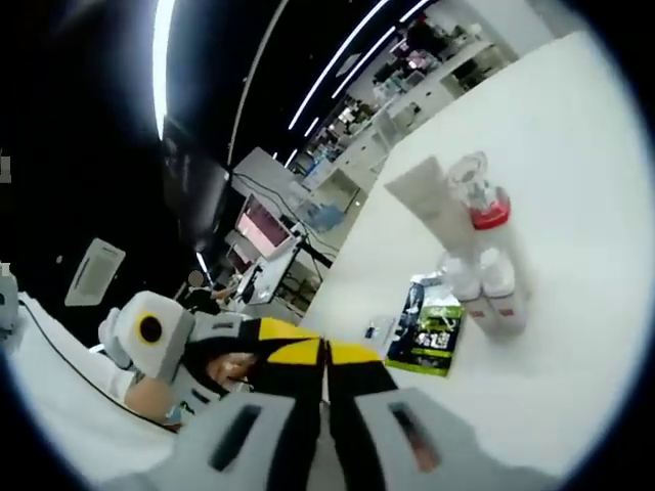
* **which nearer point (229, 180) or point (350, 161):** point (229, 180)
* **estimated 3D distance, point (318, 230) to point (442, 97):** 299cm
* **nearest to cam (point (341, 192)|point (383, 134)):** point (383, 134)
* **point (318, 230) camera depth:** 393cm
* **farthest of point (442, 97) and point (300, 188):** point (300, 188)
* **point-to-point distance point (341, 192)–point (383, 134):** 225cm
